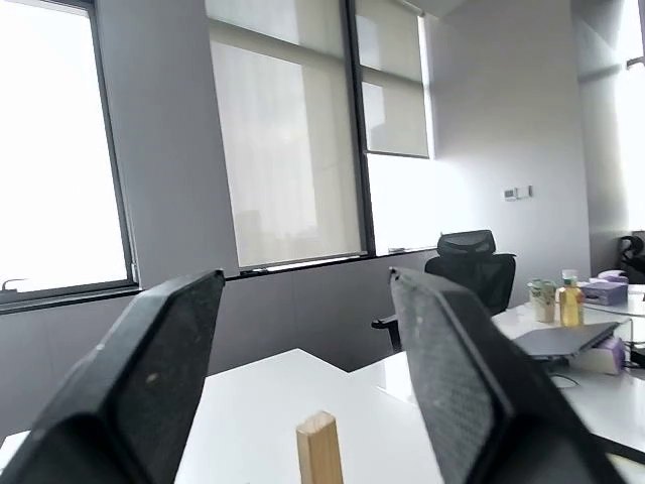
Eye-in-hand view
[INFO] farther-by the spot at pixel column 315, row 379 vs the spot at pixel column 170, row 294: 754 millimetres
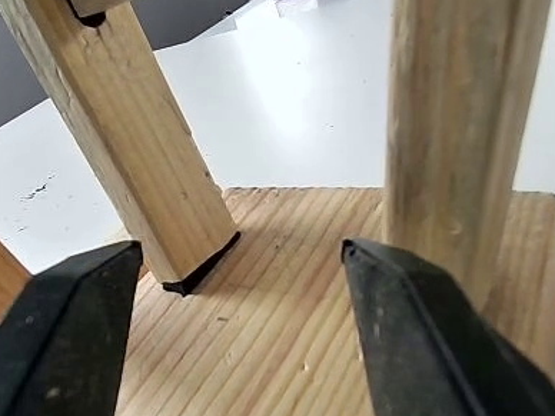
[INFO] farther-by the spot at pixel column 233, row 380 vs the spot at pixel column 414, row 29: 40 millimetres
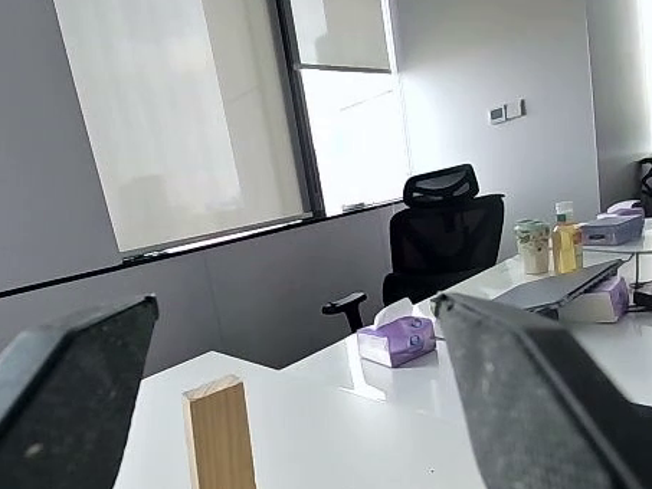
[INFO] farther-by the spot at pixel column 603, row 299 vs the spot at pixel column 455, row 361: 726 millimetres
